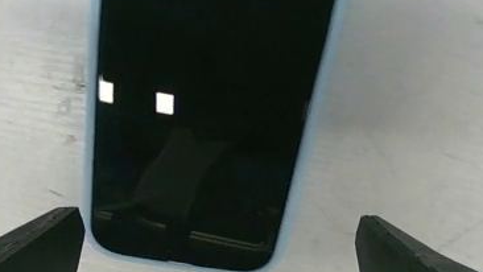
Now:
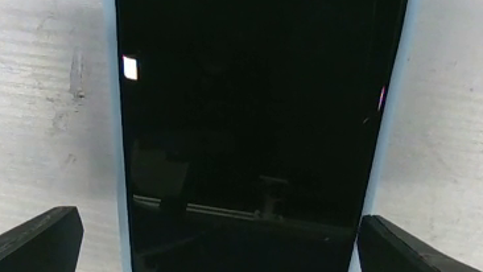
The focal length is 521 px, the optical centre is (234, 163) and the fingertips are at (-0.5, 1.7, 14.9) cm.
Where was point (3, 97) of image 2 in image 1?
[18, 83]
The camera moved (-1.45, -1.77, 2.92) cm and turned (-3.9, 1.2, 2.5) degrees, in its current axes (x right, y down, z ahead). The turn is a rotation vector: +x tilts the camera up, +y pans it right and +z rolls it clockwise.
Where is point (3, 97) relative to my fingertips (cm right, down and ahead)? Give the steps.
In image 1: (18, 83)
Lens distortion: small
With the camera's turn undone = (18, 83) rotated by (3.9, -1.2, -2.5) degrees = (-2, 55)
Disparity in y = 55 - 97 = -42 px
Pixels from centre = 55 - 163 = -108 px
Depth = (focal length * move down - pixels from centre * move ahead) / disparity = (521 * (-1.77) - (-108) * 2.92) / (-42) = (-922.17 - (-315.36)) / (-42) = -606.81 / (-42) = 14.4 cm
Right of the camera = (x - centre x) * depth / focal length = (3 - 234) * 14.4 / 521 = -6.4 cm
Down from the camera = (y - centre y) * depth / focal length = (97 - 163) * 14.4 / 521 = -1.8 cm
From the fingertips = (right, down, depth) - fingertips = (-6.4, -1.8, 14.4) - (-0.5, 1.7, 14.9) = (-5.9, -3.5, -0.5) cm
Is that point where the fingertips would close? no
